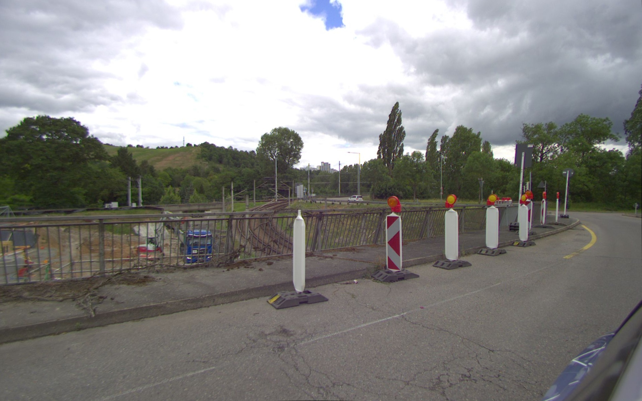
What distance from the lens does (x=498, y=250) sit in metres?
8.67

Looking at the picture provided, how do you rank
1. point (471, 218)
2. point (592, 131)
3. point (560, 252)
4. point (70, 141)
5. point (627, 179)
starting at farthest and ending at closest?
point (70, 141), point (592, 131), point (627, 179), point (471, 218), point (560, 252)

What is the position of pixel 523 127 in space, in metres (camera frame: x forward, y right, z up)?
(69.35, 43.12, 13.94)

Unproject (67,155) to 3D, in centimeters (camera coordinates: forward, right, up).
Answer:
(6705, -5046, 800)

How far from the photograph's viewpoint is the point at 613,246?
9.73 m

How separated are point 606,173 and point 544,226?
55.8 m

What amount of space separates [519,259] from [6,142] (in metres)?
90.5

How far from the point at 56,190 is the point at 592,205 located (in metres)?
103

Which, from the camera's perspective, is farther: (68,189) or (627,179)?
(68,189)

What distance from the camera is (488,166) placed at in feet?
177

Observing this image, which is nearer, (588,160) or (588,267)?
(588,267)

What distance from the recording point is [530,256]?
831cm

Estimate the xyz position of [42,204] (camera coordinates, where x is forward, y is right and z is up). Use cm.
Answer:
(7007, -5786, -157)

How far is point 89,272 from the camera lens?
30121 mm

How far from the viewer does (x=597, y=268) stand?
6902mm

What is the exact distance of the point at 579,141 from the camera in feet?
193

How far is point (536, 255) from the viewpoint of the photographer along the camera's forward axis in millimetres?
8553

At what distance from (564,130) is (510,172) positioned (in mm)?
11797

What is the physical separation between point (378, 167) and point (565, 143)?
1333 inches

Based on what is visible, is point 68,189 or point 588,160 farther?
point 68,189

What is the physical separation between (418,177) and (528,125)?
25.3 meters

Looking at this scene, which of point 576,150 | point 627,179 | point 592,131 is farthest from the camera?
point 592,131

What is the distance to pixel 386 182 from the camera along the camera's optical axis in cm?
7184
